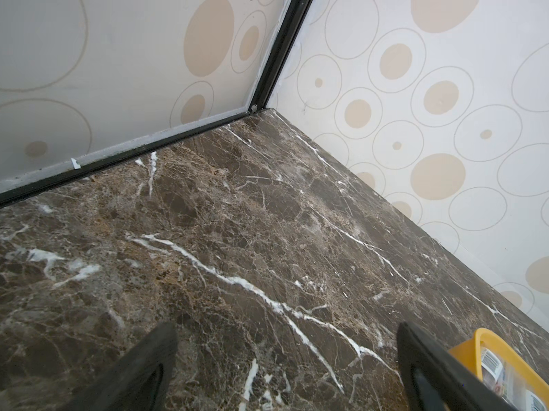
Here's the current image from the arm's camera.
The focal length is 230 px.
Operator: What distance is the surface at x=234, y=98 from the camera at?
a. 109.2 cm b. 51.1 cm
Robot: b
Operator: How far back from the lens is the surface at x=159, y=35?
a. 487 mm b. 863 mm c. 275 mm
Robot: c
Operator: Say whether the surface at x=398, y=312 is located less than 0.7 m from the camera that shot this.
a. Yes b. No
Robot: a
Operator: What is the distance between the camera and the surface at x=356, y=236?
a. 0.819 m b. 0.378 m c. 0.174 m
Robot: b
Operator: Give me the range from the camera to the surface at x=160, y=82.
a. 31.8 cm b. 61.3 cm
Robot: a
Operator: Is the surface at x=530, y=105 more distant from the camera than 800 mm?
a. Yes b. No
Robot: b
